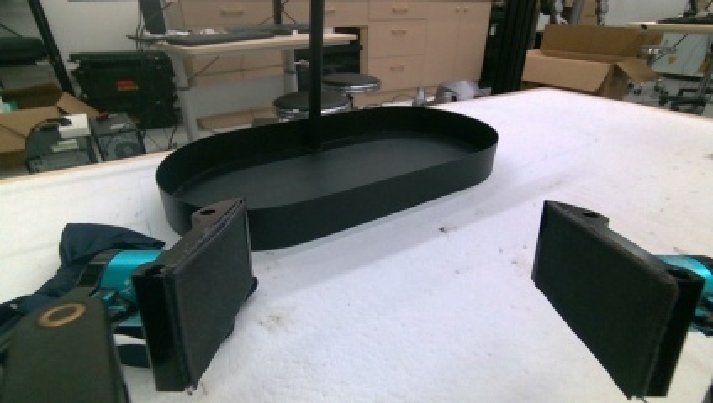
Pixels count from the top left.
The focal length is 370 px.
The point at (512,26) and the point at (565,244): which is further from the camera?
Answer: the point at (512,26)
depth from camera for the point at (135,192)
A rough figure will do.
Answer: roughly 0.3 m
Distance from camera: which is greater, the point at (500,225) or the point at (19,78)?
Answer: the point at (19,78)
Checking: how far is the point at (135,192) from the point at (567,74)? A rough figure will do.
Answer: roughly 2.1 m
